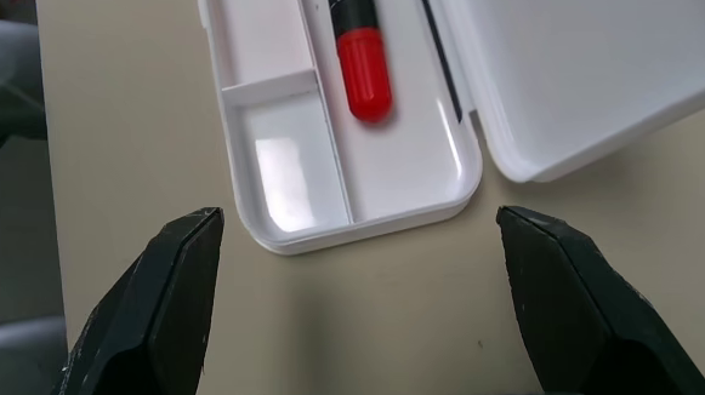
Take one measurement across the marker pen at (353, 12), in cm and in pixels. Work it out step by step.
True size ≈ 1.6 cm
Edge pixels: (332, 16), (374, 9)
Apparent size = √((374 − 332)² + (16 − 9)²) = 43 px
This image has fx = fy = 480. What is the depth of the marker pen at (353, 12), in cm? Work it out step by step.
Distance = focal length × true size ÷ apparent size = 480 × 1.6 ÷ 43 = 17.9 cm
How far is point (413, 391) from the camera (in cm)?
15.6
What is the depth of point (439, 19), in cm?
17.6
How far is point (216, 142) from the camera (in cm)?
18.5
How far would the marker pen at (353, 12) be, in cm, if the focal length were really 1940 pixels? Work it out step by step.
Distance = focal length × true size ÷ apparent size = 1940 × 1.6 ÷ 43 = 72.2 cm
